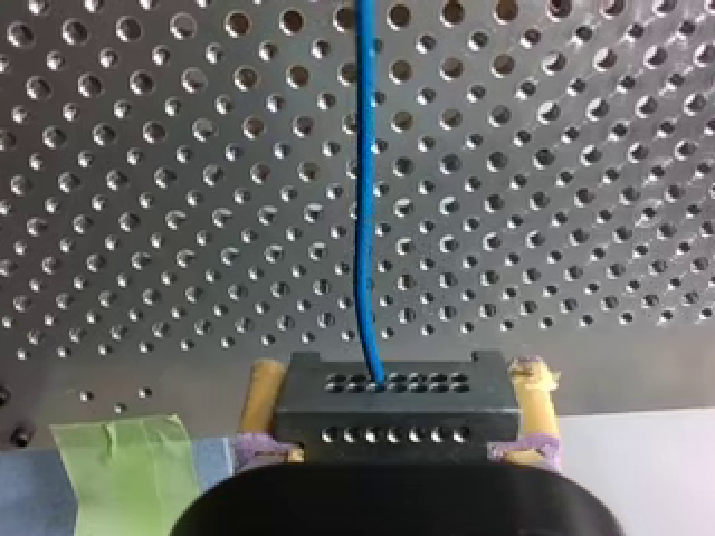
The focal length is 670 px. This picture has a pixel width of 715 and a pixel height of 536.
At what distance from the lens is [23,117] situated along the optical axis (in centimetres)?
27.7

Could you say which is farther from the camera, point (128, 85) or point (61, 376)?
point (61, 376)

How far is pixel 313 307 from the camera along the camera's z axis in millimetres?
326

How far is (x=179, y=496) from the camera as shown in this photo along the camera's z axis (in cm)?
39.2

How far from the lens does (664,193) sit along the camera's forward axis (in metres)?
0.294

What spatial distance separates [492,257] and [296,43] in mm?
129

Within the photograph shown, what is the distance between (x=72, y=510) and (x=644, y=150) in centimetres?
38.5

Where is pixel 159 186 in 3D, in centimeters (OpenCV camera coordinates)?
(-8.4, -3.4, 29.1)

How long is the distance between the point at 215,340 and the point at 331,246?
3.13 inches

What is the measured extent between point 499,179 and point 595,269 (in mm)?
69

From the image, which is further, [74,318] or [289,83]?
[74,318]

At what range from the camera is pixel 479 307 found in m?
0.326

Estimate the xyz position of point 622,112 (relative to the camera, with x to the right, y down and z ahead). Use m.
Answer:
(0.109, -0.064, 0.273)

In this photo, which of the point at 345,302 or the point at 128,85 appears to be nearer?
the point at 128,85

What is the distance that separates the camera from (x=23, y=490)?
1.372 feet

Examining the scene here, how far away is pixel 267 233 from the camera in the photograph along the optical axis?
0.304 m

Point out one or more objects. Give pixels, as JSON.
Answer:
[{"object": "blue cable", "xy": [363, 202]}, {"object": "black connector block", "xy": [385, 409]}]

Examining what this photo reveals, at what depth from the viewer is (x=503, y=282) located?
12.56 inches
